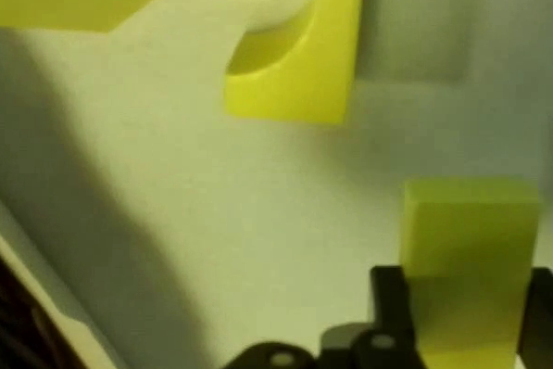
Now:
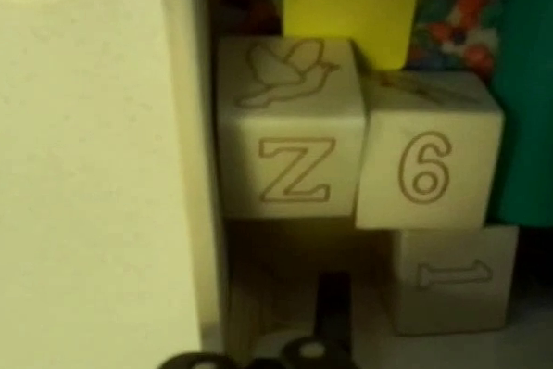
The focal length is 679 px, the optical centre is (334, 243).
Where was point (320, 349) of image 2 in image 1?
on the gripper
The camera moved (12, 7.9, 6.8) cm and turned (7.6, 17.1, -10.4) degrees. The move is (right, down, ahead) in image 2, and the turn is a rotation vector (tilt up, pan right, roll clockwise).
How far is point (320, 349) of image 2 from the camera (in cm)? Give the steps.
In image 1: it moves with the camera, so can't triangulate
Depth by eye ≈ 12.3 cm
